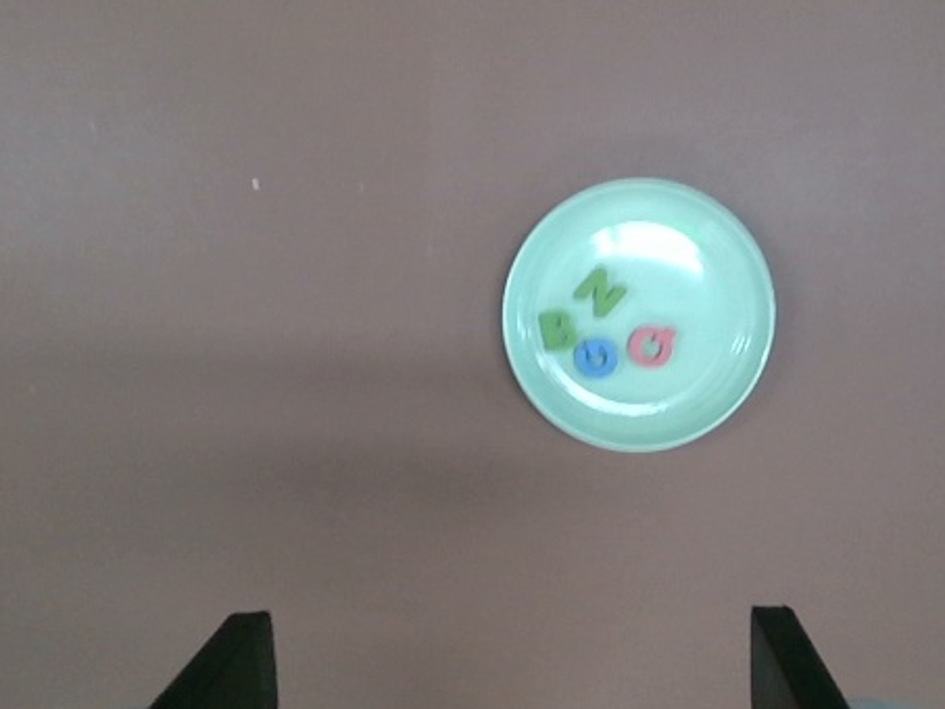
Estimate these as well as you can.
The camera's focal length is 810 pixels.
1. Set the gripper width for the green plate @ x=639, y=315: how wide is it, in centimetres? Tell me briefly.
The true width of the green plate @ x=639, y=315 is 20.2 cm.
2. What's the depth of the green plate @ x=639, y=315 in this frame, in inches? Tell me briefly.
In this image, the depth of the green plate @ x=639, y=315 is roughly 23.9 in.
